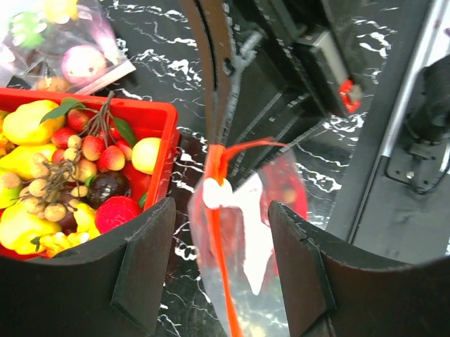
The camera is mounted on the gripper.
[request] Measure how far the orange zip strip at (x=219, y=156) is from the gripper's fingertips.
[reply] 2.8 centimetres
